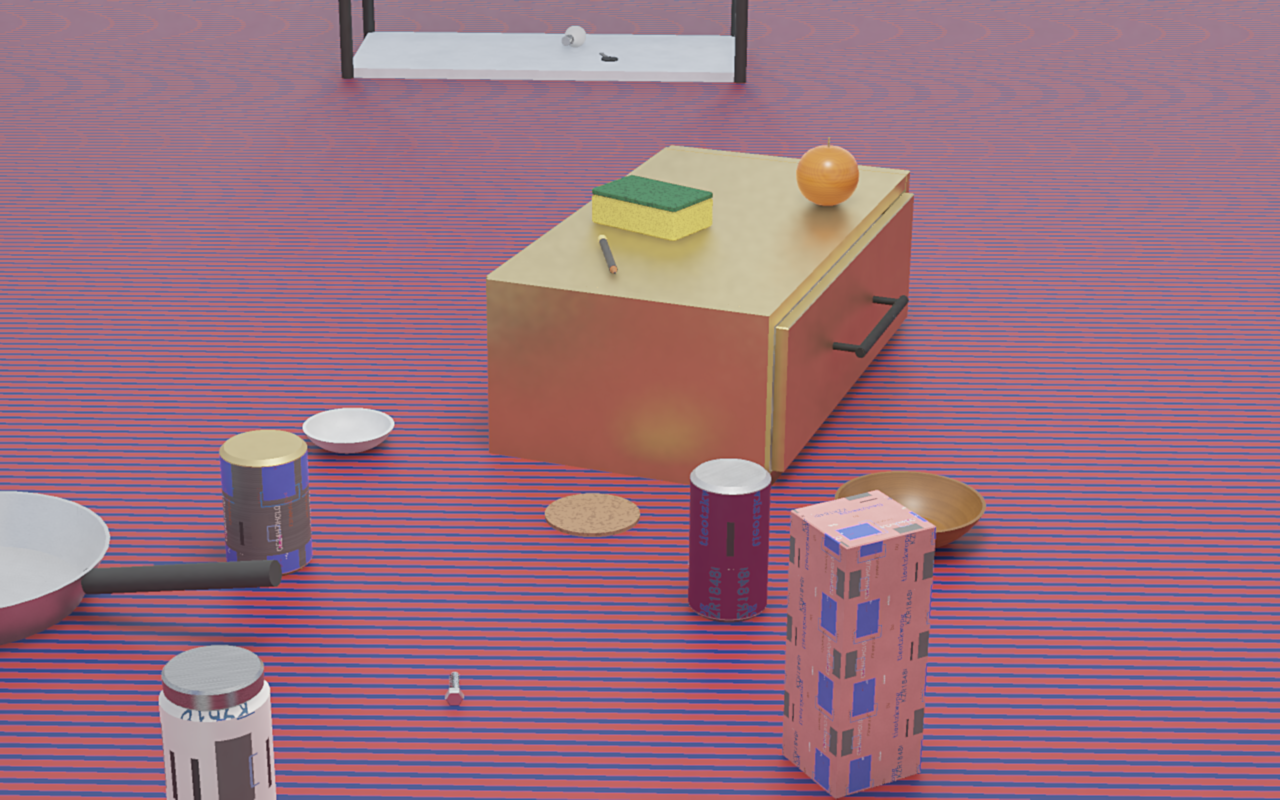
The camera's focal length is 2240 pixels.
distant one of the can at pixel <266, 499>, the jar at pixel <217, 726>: The can.
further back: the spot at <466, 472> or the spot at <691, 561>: The spot at <466, 472>.
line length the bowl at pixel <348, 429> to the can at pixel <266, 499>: 0.33 m.
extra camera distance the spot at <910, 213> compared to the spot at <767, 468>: 0.36 m.
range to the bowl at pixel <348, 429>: 2.21 m.
